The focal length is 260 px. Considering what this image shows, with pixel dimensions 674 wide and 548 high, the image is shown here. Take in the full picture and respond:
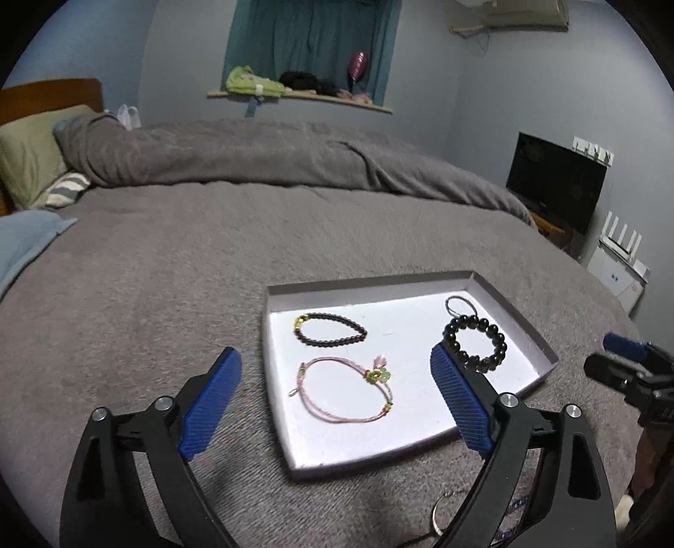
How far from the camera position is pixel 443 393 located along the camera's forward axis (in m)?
0.095

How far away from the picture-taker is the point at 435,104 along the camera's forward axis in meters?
1.997

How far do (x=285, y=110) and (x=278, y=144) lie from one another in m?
1.493

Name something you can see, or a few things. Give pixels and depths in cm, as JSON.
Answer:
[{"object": "shallow white cardboard tray", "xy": [276, 415], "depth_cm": 15.4}]

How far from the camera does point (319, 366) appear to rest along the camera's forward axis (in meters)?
0.229

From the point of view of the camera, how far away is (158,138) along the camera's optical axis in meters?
0.716

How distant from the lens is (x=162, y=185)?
1.890 ft

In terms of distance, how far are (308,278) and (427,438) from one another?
0.244 meters

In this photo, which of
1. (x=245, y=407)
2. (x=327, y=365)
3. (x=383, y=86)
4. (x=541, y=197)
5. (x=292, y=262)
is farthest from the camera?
(x=383, y=86)

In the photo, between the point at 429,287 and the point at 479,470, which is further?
the point at 429,287

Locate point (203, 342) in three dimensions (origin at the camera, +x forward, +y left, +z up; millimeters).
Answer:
(226, 131, -63)

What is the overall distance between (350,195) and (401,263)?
324mm

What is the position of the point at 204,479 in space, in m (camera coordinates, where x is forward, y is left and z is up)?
(0.120, 0.091, -0.138)

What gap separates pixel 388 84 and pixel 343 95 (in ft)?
1.555

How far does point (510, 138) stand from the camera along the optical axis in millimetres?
1507

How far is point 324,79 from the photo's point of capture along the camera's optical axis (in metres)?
1.922

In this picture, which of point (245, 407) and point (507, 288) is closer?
point (245, 407)

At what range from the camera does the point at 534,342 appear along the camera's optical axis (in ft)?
0.788
